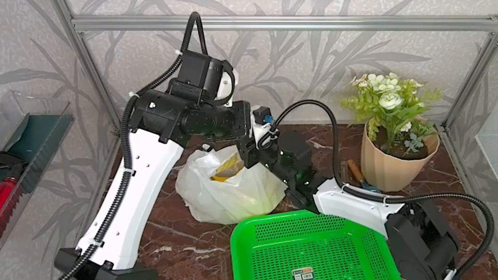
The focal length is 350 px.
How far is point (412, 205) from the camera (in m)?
0.572
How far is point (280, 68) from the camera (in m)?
1.106
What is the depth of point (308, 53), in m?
1.061
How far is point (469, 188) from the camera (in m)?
1.107
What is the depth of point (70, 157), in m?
1.000
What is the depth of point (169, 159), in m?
0.472
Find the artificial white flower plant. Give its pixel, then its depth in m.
(391, 106), 0.857 m
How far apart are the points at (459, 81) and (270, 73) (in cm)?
62.5
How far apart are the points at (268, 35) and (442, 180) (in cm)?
69.5
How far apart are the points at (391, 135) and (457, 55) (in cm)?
37.0
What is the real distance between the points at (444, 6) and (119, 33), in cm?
91.7
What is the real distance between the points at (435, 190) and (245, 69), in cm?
69.6
